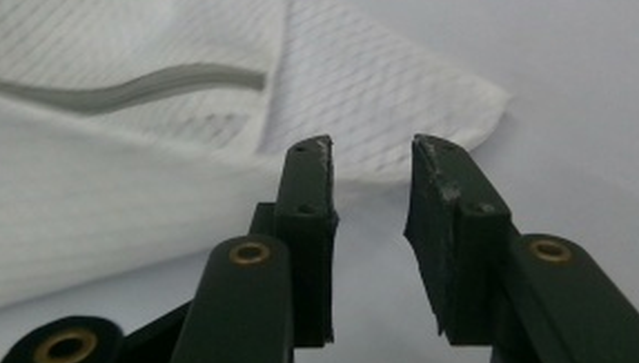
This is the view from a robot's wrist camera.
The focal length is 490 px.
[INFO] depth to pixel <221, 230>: 151 mm
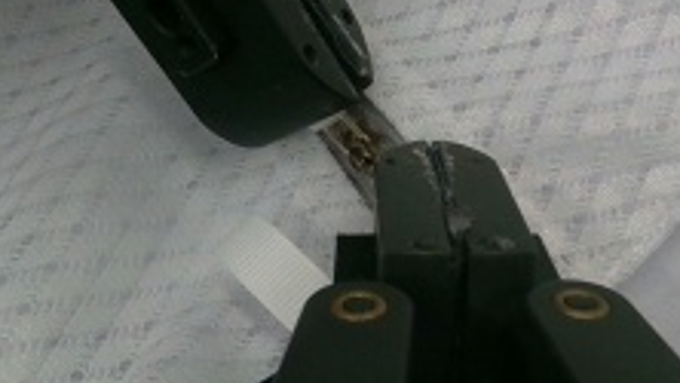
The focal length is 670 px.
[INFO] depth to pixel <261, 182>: 124 mm
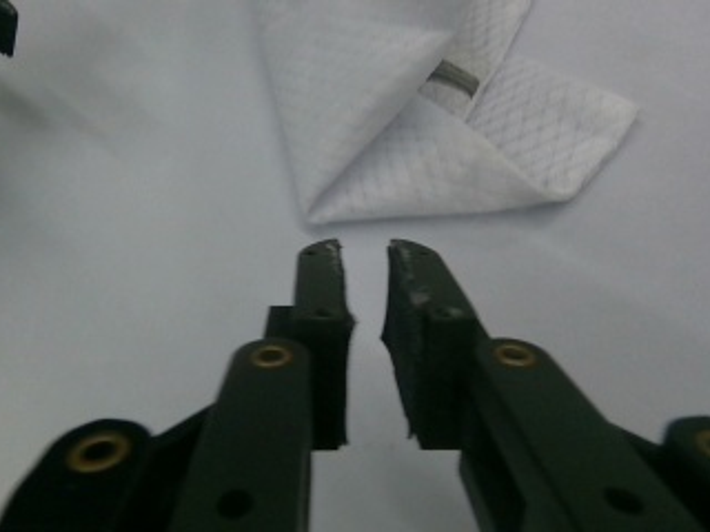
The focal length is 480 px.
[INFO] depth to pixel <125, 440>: 60 mm
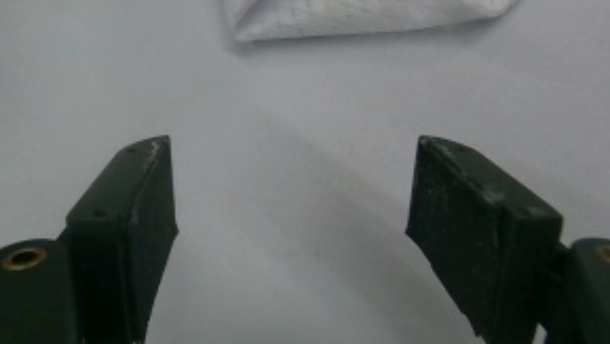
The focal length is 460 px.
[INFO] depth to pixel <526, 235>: 73 mm
